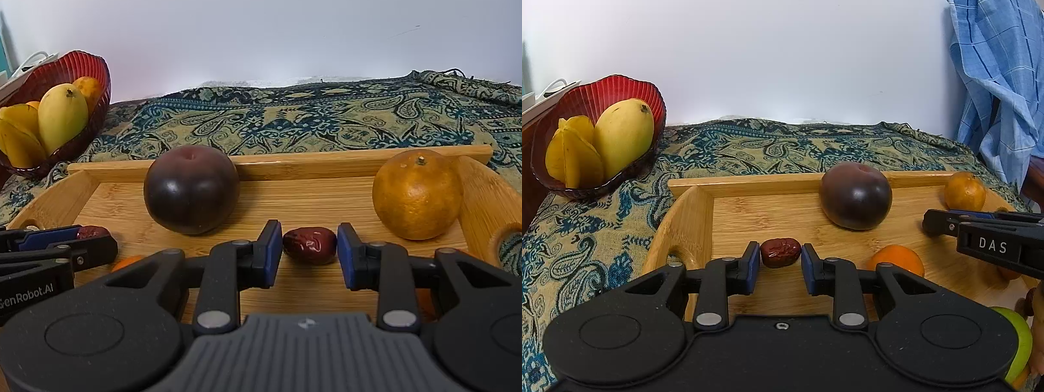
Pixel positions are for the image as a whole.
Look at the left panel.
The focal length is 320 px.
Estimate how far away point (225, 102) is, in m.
0.404
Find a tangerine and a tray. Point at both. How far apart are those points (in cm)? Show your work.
Tangerine: pixel (416, 194), depth ≈ 15.7 cm
Tray: pixel (334, 165), depth ≈ 22.8 cm
Difference across the image ≈ 4.0 cm
Depth difference = 22.8 − 15.7 = 7.1 cm
Distance = √(difference across the image² + depth difference²) = √(4.0² + 7.1²) = 8.1 cm
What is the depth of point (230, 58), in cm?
50.9
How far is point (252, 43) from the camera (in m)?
0.494
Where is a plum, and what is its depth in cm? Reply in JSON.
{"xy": [191, 190], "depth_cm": 18.0}
